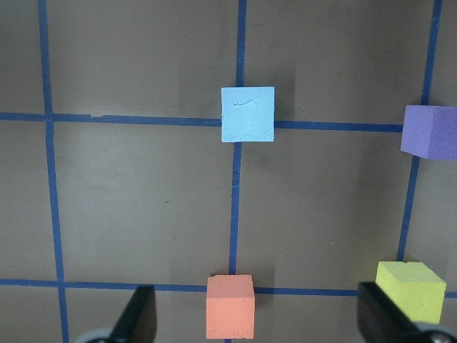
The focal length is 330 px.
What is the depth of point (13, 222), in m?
0.459
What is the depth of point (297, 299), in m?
0.486
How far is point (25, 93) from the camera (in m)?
0.423
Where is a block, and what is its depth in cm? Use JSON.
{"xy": [230, 303], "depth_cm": 42.3}
